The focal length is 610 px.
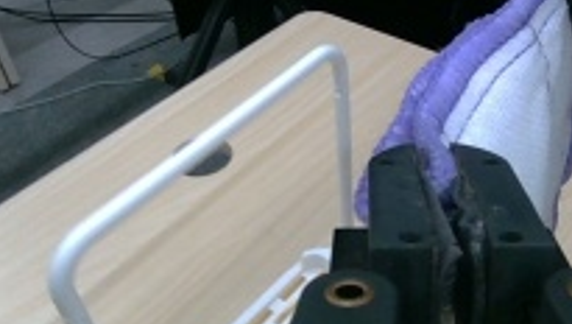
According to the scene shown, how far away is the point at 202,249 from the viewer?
0.45m

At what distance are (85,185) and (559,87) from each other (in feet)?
1.40

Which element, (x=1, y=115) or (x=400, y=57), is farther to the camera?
(x=1, y=115)

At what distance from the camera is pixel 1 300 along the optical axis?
431 mm

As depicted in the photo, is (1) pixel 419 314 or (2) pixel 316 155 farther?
(2) pixel 316 155

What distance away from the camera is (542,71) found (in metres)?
0.12

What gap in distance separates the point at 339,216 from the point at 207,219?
3.82 inches

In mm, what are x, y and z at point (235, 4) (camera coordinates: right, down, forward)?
(-119, -395, 1546)

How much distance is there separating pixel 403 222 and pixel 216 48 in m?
1.68

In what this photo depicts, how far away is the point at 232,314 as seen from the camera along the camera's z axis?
40.4cm

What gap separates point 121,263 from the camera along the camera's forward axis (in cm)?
44.3

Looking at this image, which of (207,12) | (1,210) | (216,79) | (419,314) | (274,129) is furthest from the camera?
(207,12)

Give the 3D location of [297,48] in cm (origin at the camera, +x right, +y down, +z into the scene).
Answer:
(1.4, -11.7, 63.2)

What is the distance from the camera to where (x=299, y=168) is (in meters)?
0.50

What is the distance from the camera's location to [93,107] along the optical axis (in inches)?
64.42

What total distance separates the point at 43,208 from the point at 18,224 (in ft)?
0.07

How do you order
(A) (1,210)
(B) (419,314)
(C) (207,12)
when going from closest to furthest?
1. (B) (419,314)
2. (A) (1,210)
3. (C) (207,12)

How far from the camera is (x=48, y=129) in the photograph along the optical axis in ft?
5.20

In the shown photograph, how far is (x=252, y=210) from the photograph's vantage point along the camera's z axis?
46.8cm

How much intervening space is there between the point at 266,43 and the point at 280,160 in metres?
0.18

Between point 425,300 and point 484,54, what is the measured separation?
0.07m

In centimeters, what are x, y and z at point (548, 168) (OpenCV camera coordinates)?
(5.7, 0.2, 12.4)

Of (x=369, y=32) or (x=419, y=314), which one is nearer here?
(x=419, y=314)
